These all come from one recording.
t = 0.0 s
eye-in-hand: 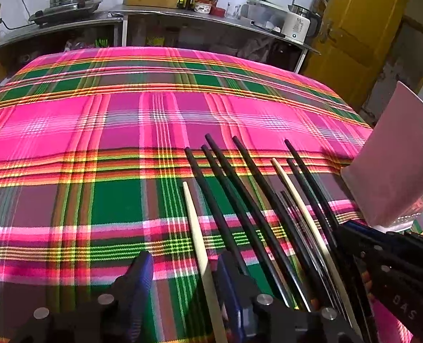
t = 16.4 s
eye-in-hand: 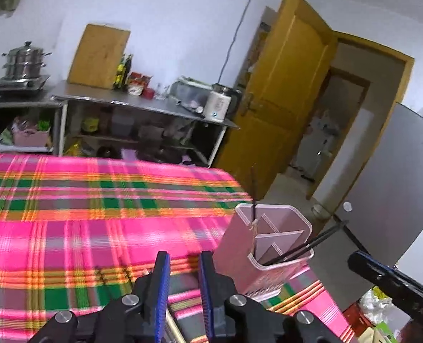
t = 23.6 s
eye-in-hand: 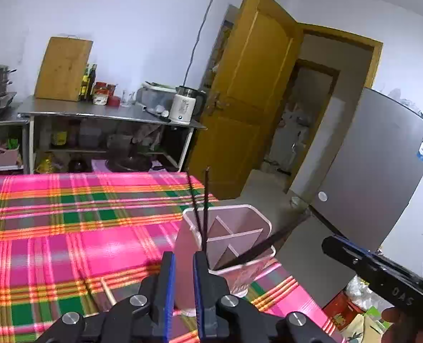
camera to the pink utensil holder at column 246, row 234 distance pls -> 343 mm.
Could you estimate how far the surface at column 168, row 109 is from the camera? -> 1524 mm.
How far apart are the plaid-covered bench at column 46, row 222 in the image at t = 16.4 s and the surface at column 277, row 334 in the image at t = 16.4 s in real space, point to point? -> 389 mm.
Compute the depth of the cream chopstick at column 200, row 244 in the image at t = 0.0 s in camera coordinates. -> 132 mm.
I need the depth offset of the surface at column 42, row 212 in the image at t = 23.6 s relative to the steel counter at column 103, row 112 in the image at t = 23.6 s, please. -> -783 mm.
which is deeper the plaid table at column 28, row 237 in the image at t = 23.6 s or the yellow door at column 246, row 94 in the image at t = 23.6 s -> The yellow door.
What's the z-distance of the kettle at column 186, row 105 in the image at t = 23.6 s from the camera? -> 1351 mm.
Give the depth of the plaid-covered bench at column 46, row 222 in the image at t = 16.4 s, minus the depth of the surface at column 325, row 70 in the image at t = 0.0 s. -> -1036 mm.
